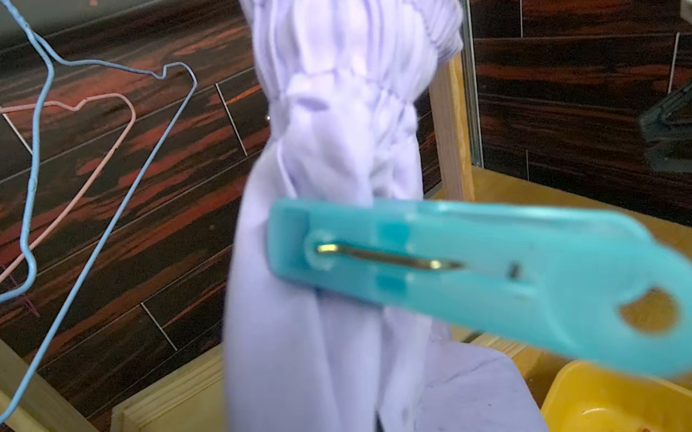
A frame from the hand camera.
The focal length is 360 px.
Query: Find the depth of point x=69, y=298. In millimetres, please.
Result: 429 mm, roughly.
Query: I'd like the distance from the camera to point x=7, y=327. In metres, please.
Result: Its depth is about 0.435 m.
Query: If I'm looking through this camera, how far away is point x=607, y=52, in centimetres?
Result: It's roughly 56.4 cm from the lens.
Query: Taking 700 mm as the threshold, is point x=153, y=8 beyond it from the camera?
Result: no
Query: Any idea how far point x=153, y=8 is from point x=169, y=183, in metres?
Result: Roughly 0.208 m.
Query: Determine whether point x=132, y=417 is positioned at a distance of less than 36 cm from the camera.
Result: no
